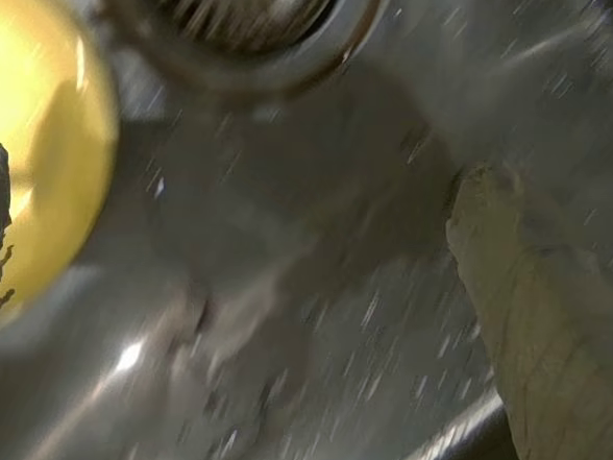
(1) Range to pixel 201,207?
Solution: approximately 10.7 inches
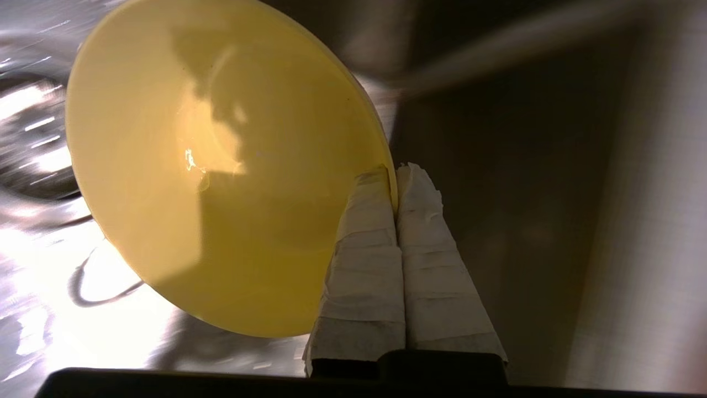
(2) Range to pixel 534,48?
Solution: approximately 7.4 inches
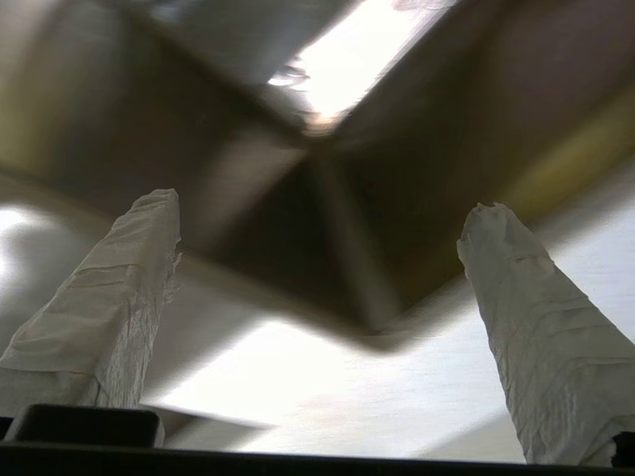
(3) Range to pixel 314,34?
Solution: approximately 13.3 inches
